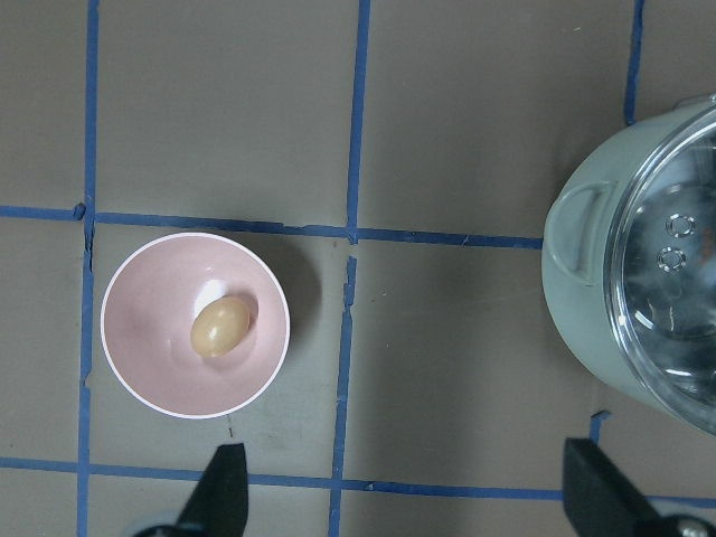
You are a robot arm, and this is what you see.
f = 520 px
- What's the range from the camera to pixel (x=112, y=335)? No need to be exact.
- 0.42 metres
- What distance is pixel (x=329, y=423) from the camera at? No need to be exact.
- 0.49 metres
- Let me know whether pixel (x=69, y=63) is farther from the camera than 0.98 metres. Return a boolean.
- false
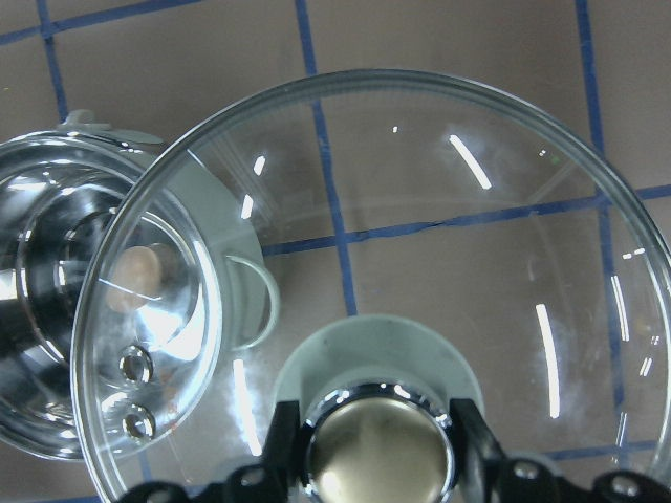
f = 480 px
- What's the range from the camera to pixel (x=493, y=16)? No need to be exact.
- 0.41 metres
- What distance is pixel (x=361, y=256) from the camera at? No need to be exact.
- 0.45 metres
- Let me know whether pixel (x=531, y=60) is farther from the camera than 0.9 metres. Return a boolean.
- false
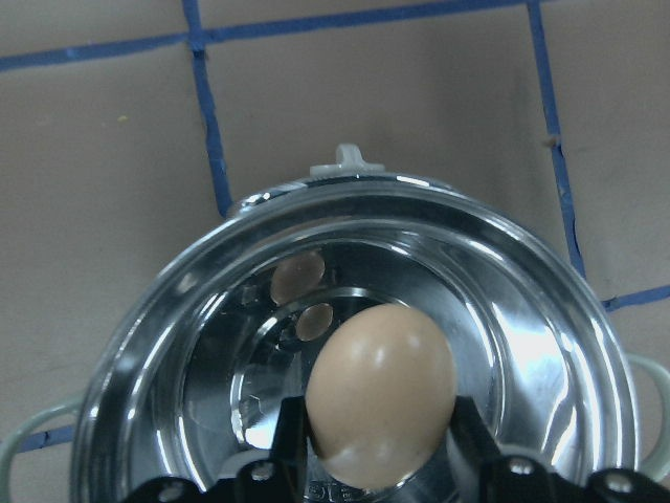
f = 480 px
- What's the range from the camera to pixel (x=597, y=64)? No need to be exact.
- 0.32 metres
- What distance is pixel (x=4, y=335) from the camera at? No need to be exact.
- 0.28 metres
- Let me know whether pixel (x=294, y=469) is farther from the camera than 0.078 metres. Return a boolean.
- true
